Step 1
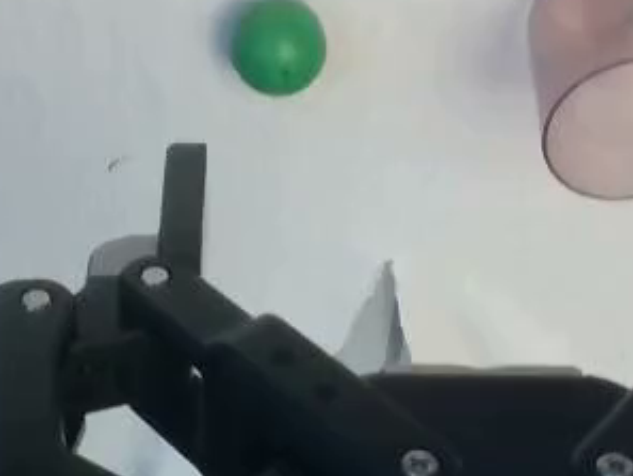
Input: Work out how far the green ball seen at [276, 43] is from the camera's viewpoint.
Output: ~579 mm.
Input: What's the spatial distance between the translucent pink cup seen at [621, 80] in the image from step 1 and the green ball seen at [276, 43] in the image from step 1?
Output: ~150 mm.
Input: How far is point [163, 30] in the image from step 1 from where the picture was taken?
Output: ~610 mm.
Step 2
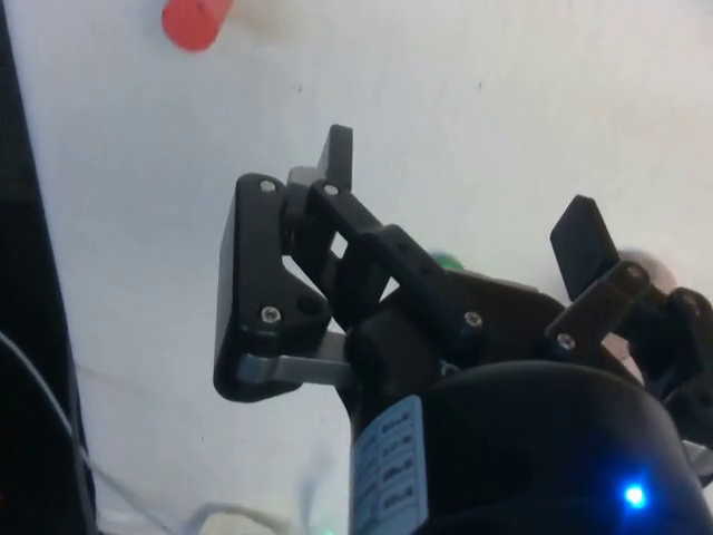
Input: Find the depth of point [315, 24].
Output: ~405 mm.
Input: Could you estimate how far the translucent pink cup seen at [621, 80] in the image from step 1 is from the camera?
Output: ~519 mm.
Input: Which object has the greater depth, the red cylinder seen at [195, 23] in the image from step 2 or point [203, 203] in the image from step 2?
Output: Point [203, 203] in the image from step 2.
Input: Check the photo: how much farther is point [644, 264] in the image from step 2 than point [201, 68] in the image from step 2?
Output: ~93 mm.
